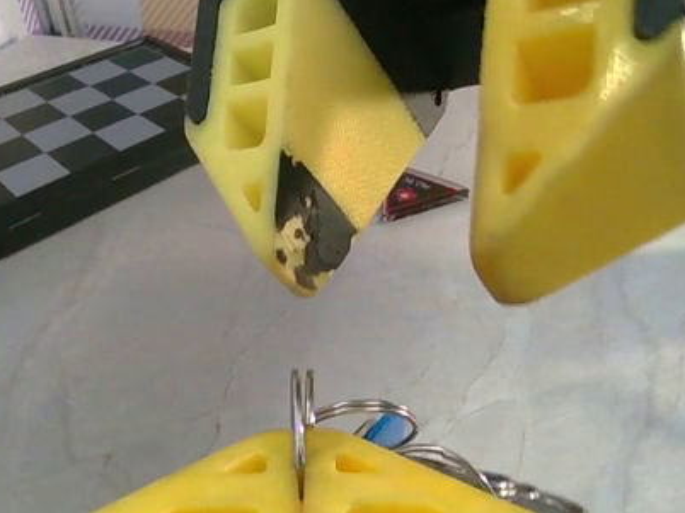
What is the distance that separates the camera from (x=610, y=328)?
388 mm

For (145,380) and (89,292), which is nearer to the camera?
(145,380)

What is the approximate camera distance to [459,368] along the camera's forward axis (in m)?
0.37

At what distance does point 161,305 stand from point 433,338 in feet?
0.54

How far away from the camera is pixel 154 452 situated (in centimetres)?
32.7

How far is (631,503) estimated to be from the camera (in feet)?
1.01

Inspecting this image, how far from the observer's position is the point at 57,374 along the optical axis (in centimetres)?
36.5

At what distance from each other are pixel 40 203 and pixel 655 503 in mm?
395

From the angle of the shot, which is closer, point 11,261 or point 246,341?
point 246,341

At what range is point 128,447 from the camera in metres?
0.33

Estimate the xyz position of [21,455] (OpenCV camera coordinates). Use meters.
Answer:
(-0.158, 0.098, 0.324)

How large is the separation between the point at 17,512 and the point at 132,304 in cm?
13.8

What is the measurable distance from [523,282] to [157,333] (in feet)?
1.08

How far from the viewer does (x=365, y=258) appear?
0.44 metres

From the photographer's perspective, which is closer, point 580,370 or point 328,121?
point 328,121

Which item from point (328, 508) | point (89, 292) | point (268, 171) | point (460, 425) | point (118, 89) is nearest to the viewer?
point (328, 508)

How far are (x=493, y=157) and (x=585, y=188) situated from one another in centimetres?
1.2

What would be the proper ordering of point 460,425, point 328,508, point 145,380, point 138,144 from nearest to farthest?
point 328,508, point 460,425, point 145,380, point 138,144

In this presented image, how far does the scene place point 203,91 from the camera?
125mm

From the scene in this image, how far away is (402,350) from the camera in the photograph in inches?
14.84

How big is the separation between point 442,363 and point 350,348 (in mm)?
51

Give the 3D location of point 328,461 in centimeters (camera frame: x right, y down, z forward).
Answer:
(-0.2, 2.5, 8.2)

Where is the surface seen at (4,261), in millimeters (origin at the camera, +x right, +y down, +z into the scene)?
(-230, 4, 439)
